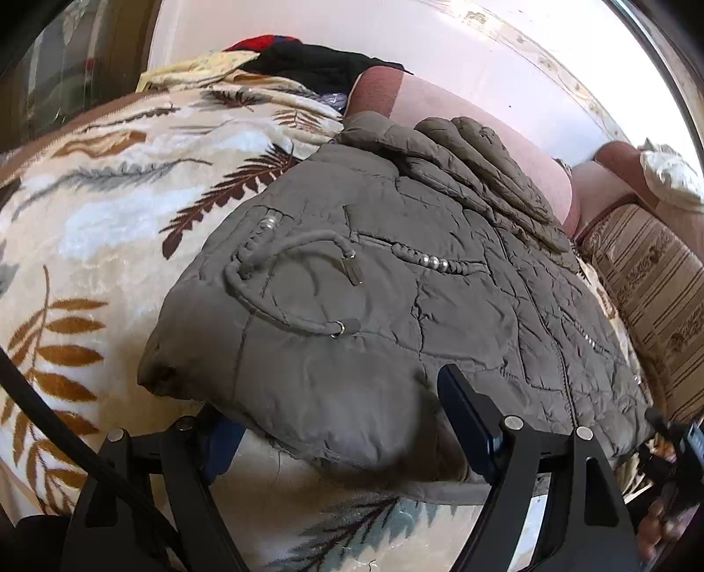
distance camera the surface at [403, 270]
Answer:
The distance between the lens and the surface at [403, 270] is 7.3 inches.
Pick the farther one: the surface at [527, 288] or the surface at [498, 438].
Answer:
Comparing the surface at [527, 288] with the surface at [498, 438], the object at greater depth is the surface at [527, 288].
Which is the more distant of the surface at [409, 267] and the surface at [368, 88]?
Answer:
Of the surface at [409, 267] and the surface at [368, 88], the one with the larger depth is the surface at [368, 88].
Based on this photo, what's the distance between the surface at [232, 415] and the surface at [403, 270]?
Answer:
distance from the surface at [232, 415] to the surface at [403, 270] is roughly 5.6 inches
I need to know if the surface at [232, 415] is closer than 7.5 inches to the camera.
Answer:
Yes.
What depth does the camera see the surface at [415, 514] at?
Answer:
The surface at [415, 514] appears at a camera distance of 4.1 inches.
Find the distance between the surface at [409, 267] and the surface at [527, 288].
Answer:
The actual distance between the surface at [409, 267] and the surface at [527, 288] is close to 6.0 inches.
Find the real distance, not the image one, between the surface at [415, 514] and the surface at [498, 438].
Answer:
The surface at [498, 438] lies at a distance from the surface at [415, 514] of about 3.1 inches.
